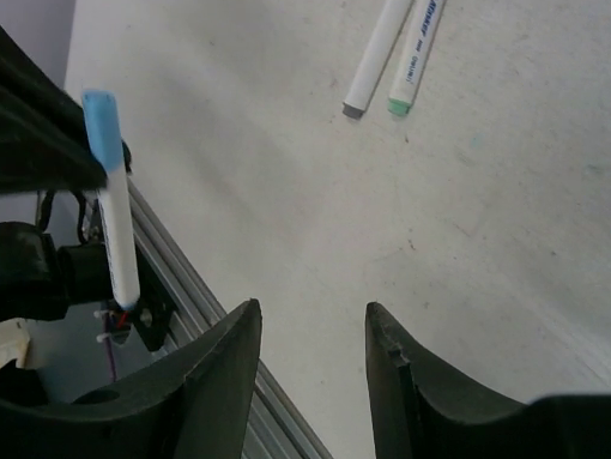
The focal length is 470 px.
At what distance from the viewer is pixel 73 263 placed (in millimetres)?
464

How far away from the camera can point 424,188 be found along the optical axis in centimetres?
24.7

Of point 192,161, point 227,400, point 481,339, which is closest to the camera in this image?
point 227,400

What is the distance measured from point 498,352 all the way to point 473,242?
0.06 metres

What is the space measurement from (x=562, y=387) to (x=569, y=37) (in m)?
0.15

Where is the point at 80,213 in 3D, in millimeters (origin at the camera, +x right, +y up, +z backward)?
(-289, 19, -622)

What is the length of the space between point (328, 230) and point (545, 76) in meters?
0.15

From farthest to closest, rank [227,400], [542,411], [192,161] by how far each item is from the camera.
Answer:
[192,161] > [227,400] > [542,411]

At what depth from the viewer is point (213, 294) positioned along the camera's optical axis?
1.324 ft

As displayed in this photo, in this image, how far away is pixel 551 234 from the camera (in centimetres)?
20.0

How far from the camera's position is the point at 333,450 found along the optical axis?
305 millimetres

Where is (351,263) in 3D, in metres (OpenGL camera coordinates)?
(0.029, -0.021, -0.287)

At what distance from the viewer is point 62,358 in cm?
73.3

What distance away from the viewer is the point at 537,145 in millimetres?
204

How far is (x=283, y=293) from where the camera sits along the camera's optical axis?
336mm

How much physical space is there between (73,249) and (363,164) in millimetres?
334

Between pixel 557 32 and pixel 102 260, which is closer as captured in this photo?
pixel 557 32

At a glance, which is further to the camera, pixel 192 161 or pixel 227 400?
pixel 192 161

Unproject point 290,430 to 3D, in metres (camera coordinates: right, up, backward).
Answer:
(-0.011, -0.150, -0.340)

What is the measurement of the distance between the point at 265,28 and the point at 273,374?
9.82 inches

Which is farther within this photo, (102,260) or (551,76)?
(102,260)

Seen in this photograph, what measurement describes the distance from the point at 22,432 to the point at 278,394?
1.061 feet

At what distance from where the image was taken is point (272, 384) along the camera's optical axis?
0.35m
